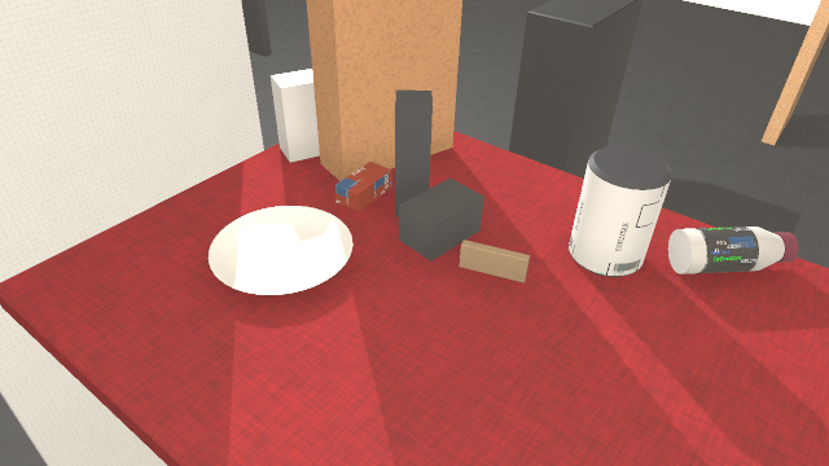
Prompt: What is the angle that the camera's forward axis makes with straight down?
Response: 52 degrees

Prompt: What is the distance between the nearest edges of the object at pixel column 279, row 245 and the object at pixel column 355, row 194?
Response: 3.5 cm

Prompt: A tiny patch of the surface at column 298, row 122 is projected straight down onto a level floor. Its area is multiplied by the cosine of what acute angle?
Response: 90 degrees

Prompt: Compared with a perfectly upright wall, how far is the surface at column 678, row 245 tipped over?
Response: 0 degrees

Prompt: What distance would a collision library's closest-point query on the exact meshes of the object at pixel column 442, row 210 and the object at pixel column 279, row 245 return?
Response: 4.9 cm

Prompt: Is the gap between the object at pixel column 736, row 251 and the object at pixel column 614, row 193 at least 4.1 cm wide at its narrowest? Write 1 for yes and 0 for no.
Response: 0

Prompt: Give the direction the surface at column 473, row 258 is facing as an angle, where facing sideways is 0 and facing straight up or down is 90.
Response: 0 degrees

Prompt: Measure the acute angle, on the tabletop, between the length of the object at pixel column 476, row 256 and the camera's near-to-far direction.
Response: 71 degrees

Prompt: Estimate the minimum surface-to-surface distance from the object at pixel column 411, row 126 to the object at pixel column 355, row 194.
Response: 2.1 cm

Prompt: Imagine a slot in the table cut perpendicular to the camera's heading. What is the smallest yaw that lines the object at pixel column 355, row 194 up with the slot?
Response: 55 degrees

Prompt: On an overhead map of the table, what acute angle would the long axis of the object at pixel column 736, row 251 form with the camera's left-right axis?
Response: 5 degrees

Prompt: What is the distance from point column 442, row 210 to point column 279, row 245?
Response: 17.1 cm

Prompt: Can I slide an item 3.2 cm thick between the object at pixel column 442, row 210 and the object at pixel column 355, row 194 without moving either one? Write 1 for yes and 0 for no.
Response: 1

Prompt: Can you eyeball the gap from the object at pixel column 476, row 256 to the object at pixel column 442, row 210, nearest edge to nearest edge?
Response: 2.1 cm

